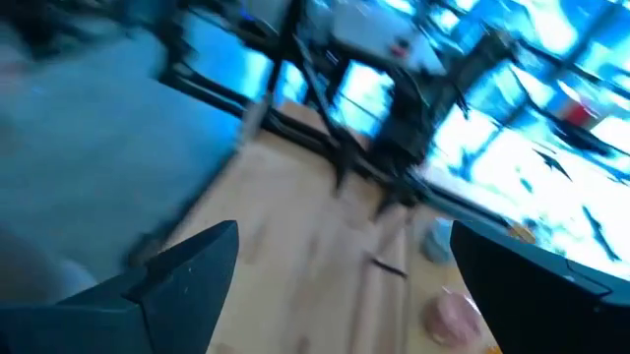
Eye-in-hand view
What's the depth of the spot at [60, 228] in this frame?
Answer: 4.1 ft
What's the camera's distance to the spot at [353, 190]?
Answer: 2.5 ft
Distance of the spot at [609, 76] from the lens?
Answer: 9.3 ft
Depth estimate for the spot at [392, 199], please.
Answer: 1.6 ft
